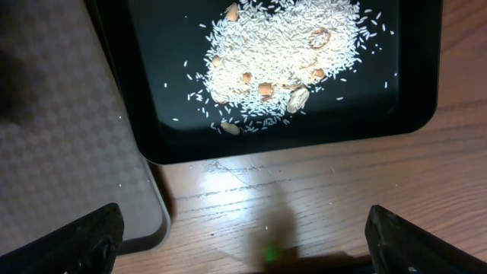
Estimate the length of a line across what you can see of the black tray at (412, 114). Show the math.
Physical span ≈ 27.7 cm
Edges: (116, 82), (437, 82)
Apparent span = 437 - 116 = 321 px
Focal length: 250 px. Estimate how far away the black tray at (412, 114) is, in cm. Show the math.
Depth = focal length · physical span / apparent span = 250 · 27.7 / 321 = 21.6 cm
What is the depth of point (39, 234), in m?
0.326
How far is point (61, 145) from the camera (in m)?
0.285
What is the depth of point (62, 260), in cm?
6.5
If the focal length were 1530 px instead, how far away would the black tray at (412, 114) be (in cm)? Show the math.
Depth = focal length · physical span / apparent span = 1530 · 27.7 / 321 = 132.0 cm
